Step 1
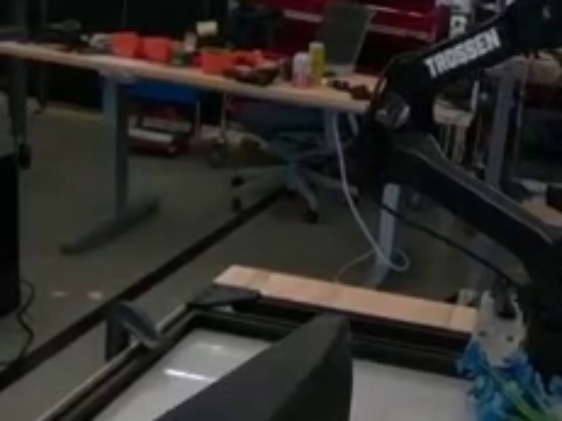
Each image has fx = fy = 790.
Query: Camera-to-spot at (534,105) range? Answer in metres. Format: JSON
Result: {"estimate_m": 3.27}
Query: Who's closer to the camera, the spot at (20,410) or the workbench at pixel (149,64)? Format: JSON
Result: {"estimate": "spot at (20,410)"}
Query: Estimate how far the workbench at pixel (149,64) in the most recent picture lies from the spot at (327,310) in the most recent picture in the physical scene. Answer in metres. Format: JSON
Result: {"estimate_m": 2.40}
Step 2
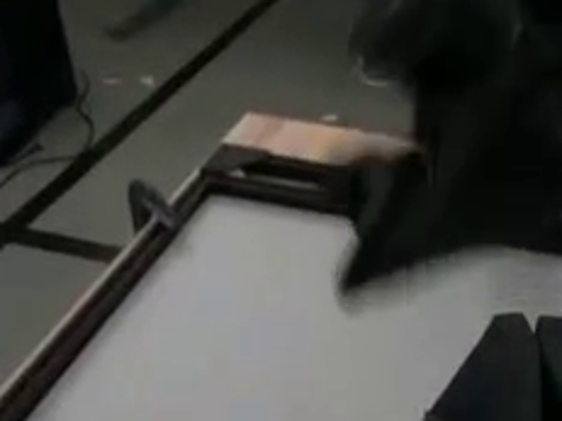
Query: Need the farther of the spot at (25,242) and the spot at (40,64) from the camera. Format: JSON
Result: {"estimate": "spot at (40,64)"}
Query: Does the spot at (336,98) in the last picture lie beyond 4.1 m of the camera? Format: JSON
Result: {"estimate": false}
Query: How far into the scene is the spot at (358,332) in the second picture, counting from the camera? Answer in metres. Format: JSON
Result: {"estimate_m": 0.72}
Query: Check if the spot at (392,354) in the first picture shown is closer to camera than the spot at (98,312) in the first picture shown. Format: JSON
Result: {"estimate": true}
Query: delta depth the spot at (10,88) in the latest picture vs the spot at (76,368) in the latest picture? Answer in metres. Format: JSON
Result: {"estimate_m": 1.94}
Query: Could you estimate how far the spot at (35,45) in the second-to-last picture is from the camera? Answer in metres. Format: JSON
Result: {"estimate_m": 3.37}
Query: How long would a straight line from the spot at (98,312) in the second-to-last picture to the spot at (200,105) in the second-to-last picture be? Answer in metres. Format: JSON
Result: {"estimate_m": 2.53}
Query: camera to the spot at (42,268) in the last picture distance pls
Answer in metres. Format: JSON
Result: {"estimate_m": 2.23}
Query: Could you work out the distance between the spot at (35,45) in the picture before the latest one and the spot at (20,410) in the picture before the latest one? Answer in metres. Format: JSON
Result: {"estimate_m": 1.62}
